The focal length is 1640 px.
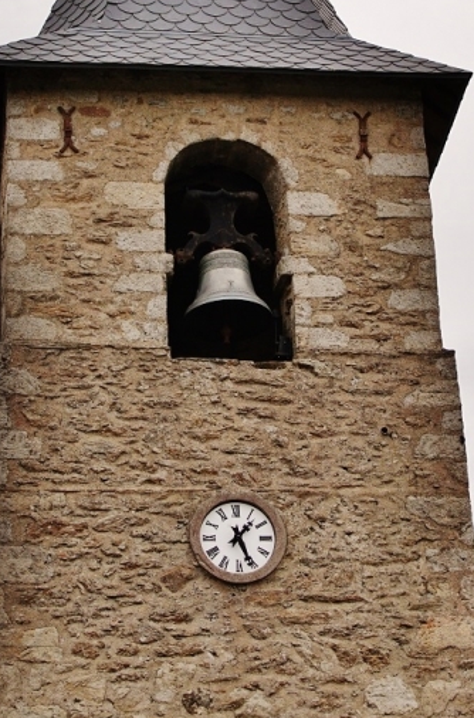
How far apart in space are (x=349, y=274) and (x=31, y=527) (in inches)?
94.8

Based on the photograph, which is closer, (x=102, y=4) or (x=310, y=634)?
(x=310, y=634)

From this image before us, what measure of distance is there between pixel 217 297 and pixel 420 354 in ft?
4.04

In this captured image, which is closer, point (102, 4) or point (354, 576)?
point (354, 576)

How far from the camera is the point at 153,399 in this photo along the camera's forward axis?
9.16 meters

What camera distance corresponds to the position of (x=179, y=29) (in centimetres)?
1044

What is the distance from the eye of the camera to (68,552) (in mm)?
8772

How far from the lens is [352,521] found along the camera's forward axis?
9.10 meters

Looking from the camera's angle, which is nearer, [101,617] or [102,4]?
[101,617]

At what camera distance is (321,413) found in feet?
30.5

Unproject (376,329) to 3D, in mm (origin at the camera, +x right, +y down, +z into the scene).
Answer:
(814, -170, 9551)

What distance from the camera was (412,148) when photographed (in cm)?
1016

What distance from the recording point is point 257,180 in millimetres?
10231

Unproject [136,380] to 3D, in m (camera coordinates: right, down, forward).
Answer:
(-0.56, 0.12, 9.17)

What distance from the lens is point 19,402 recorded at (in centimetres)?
900

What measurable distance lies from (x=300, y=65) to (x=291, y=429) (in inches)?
91.5

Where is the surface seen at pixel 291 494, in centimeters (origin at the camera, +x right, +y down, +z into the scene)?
(30, 74, 909)

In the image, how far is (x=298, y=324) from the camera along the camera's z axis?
950cm

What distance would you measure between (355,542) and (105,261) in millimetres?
2136

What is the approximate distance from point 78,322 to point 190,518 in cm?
129

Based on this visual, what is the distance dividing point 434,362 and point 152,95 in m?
2.38
